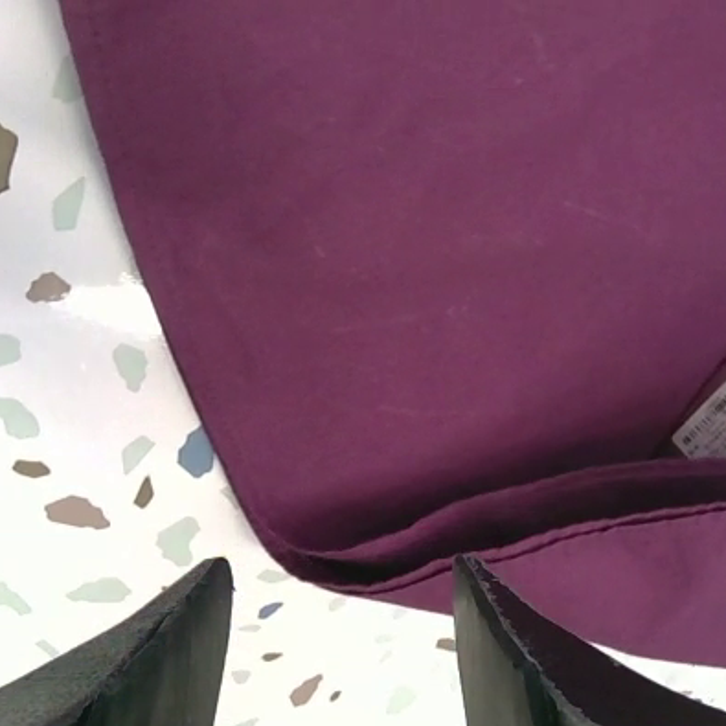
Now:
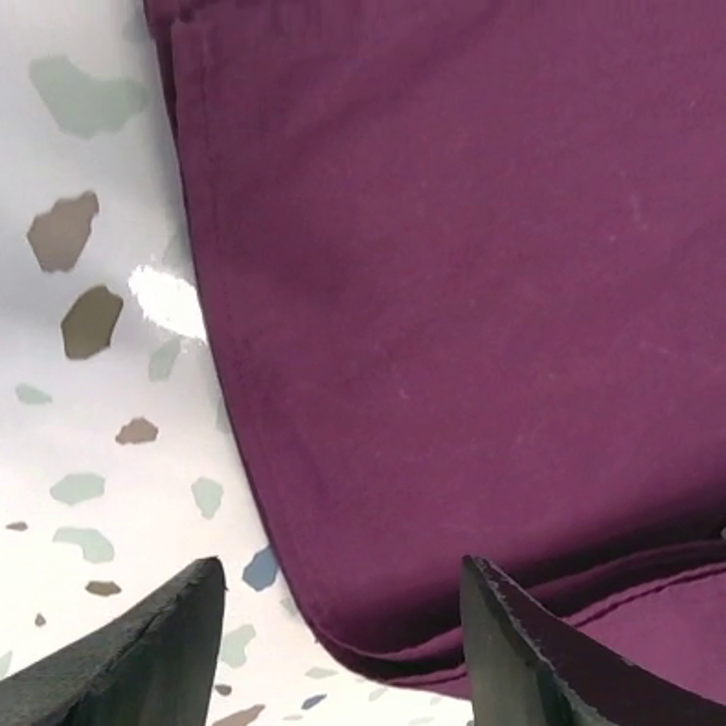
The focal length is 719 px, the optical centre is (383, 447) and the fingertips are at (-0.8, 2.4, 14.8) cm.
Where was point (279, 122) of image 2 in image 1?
out of view
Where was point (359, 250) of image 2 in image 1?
[257, 89]
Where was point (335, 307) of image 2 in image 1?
[237, 152]
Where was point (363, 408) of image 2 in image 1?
[280, 268]
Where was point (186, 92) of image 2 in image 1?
out of view
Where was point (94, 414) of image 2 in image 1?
[1, 267]
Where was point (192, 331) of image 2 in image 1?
[95, 173]
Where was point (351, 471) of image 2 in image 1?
[278, 341]
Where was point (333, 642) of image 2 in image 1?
[285, 546]
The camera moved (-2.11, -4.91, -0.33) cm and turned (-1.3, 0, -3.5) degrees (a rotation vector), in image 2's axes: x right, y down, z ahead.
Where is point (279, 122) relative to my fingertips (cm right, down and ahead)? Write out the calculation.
Same point in image 1: out of view, so can't triangulate
Depth: about 16.2 cm
Right of the camera = (x - centre x) * depth / focal length = (279 - 383) * 16.2 / 719 = -2.3 cm
Down from the camera = (y - centre y) * depth / focal length = (122 - 447) * 16.2 / 719 = -7.3 cm
From the fingertips = (right, down, depth) - fingertips = (-2.3, -7.3, 16.2) - (-0.8, 2.4, 14.8) = (-1.5, -9.7, 1.4) cm
Would the fingertips close on that exact spot? no
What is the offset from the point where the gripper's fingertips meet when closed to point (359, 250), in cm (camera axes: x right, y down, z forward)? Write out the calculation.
Same point in image 1: (257, 89)
Lens distortion: small
Without the rotation = (257, 89) rotated by (1.3, 0, 3.5) degrees = (278, 61)
Parallax in y = 61 - 250 = -189 px
Pixels from centre = 61 - 447 = -386 px
Depth = (focal length * move down - pixels from centre * move ahead) / parallax = (719 * (-4.91) - (-386) * (-0.33)) / (-189) = (-3530.29 - 127.38) / (-189) = -3657.67 / (-189) = 19.4 cm
Right of the camera = (x - centre x) * depth / focal length = (359 - 383) * 19.4 / 719 = -0.6 cm
Down from the camera = (y - centre y) * depth / focal length = (250 - 447) * 19.4 / 719 = -5.3 cm
From the fingertips = (right, down, depth) - fingertips = (-0.6, -5.3, 19.4) - (-0.8, 2.4, 14.8) = (0.2, -7.7, 4.6) cm
Would the fingertips close on that exact spot? no
